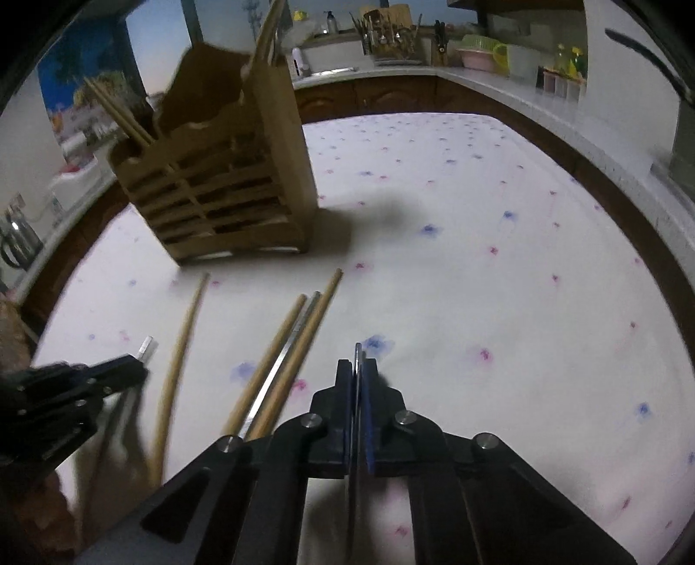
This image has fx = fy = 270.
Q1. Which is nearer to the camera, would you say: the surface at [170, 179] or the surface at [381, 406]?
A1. The surface at [381, 406].

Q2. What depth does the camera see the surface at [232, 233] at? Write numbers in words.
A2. Nineteen centimetres.

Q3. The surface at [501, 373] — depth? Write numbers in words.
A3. Twelve centimetres.

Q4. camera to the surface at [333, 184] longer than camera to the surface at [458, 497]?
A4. Yes.

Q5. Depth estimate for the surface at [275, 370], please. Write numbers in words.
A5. Fourteen centimetres.

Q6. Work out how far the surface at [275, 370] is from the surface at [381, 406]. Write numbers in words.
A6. Eight centimetres.

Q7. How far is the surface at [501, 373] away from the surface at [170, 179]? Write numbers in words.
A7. Twenty-four centimetres.

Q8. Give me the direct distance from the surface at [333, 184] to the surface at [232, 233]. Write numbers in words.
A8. Twelve centimetres.

